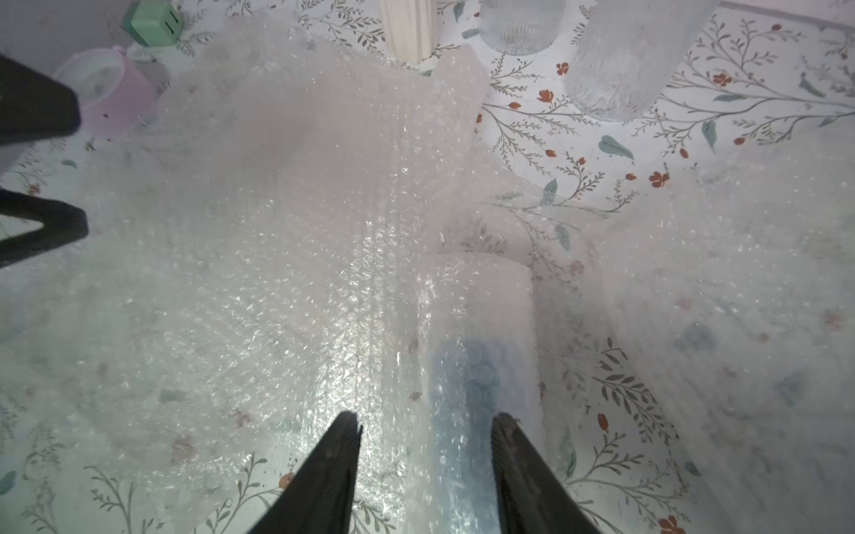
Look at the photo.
how far do I still have to push forward to be even with the bubble wrap at [728, 269]
Report lengths in cm. Answer in a sentence.
Answer:
Along the gripper's pointing direction, the bubble wrap at [728, 269] lies ahead of the fingertips by 14.3 centimeters.
How far left/right must the TCP travel to sit in line with the bubble wrap at [728, 269]? Report lengths in cm. Answer in a sentence.
Answer:
Measured left/right from the fingertips, the bubble wrap at [728, 269] sits 23.4 centimeters right.
